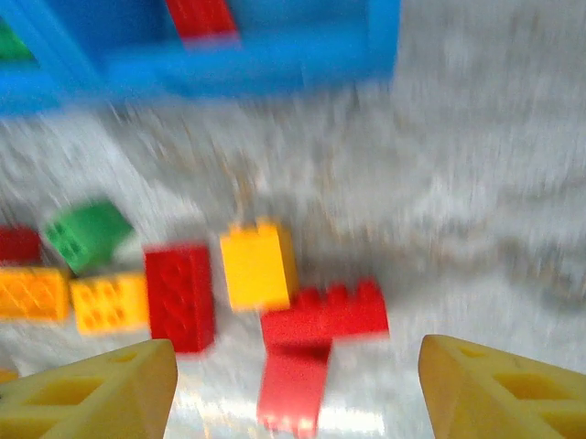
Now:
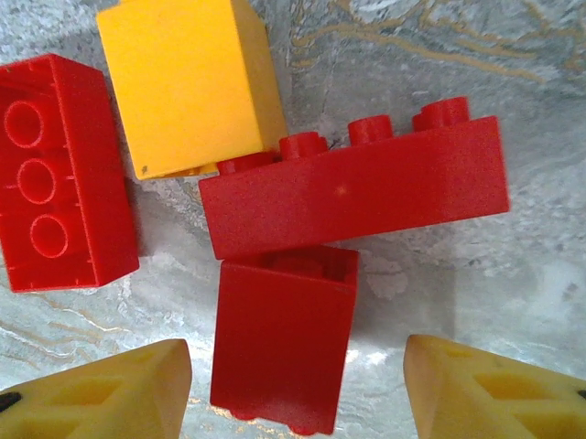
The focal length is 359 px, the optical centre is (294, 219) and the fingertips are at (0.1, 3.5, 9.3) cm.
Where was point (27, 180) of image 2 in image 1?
[169, 300]
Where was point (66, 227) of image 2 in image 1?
[187, 324]
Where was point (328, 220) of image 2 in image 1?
[316, 335]
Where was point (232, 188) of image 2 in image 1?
[275, 320]
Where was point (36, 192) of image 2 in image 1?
[172, 305]
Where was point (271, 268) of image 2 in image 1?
[291, 355]
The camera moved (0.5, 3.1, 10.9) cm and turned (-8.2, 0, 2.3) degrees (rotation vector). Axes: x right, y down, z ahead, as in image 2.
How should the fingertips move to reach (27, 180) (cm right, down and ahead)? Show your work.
Same point in image 1: (169, 300)
Lens distortion: small
Corrected for the turn = (169, 300) rotated by (8.2, 0, -2.3) degrees = (174, 252)
Shift in x = 174 − 27 = 147 px
Pixels from centre = 174 − 294 = -120 px
Depth = (focal length × move right − pixels from centre × move ahead) / shift = (359 × 0.5 − (-120) × 10.9) / 147 = (179.5 − (-1308)) / 147 = 1487.5 / 147 = 10.1 cm
Right of the camera = (x − centre x) × depth / focal length = (27 − 294) × 10.1 / 359 = -7.5 cm
Down from the camera = (y − centre y) × depth / focal length = (180 − 219) × 10.1 / 359 = -1.1 cm
Offset = (right, down, depth) − fingertips = (-7.5, -1.1, 10.1) − (0.1, 3.5, 9.3) = (-7.6, -4.6, 0.8) cm
Between the fingers? no
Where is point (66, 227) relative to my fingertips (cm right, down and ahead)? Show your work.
Same point in image 1: (187, 324)
Lens distortion: small
Corrected for the turn = (187, 324) rotated by (8.2, 0, -2.3) degrees = (194, 274)
Shift in x = 194 − 66 = 128 px
Pixels from centre = 194 − 294 = -100 px
Depth = (focal length × move right − pixels from centre × move ahead) / shift = (359 × 0.5 − (-100) × 10.9) / 128 = (179.5 − (-1090)) / 128 = 1269.5 / 128 = 9.9 cm
Right of the camera = (x − centre x) × depth / focal length = (66 − 294) × 9.9 / 359 = -6.3 cm
Down from the camera = (y − centre y) × depth / focal length = (227 − 219) × 9.9 / 359 = 0.2 cm
Offset = (right, down, depth) − fingertips = (-6.3, 0.2, 9.9) − (0.1, 3.5, 9.3) = (-6.4, -3.3, 0.6) cm
Between the fingers? no
